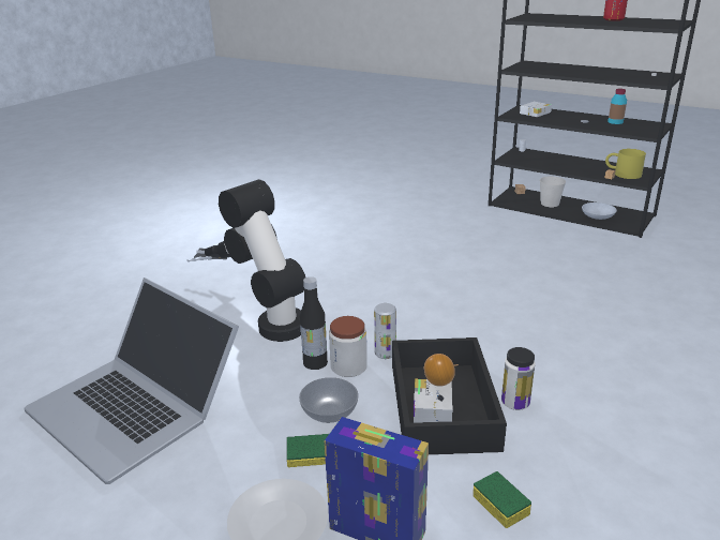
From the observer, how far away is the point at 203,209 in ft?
8.16

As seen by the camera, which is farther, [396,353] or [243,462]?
[396,353]

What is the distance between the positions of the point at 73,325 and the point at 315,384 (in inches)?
29.89

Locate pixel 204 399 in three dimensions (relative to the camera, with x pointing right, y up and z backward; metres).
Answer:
(-0.339, -0.281, -1.427)

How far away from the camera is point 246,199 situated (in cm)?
160.7

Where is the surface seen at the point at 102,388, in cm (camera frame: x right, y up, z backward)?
(-59.9, -27.5, -151.8)

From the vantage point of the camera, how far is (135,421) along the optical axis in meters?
1.42

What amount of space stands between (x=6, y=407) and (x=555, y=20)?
1907 mm

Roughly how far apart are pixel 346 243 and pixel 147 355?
84.1 centimetres

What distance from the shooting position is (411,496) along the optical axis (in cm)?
104.4

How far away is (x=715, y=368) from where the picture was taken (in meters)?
1.57

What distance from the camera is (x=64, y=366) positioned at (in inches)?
63.65

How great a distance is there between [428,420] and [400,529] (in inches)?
13.02

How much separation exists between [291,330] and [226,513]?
56.6 centimetres

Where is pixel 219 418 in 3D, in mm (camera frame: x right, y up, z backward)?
(-309, -325, -1439)

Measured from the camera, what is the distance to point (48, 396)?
1.50m

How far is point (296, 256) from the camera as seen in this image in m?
2.12

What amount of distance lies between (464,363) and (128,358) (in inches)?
32.05

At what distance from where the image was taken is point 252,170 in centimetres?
285.9
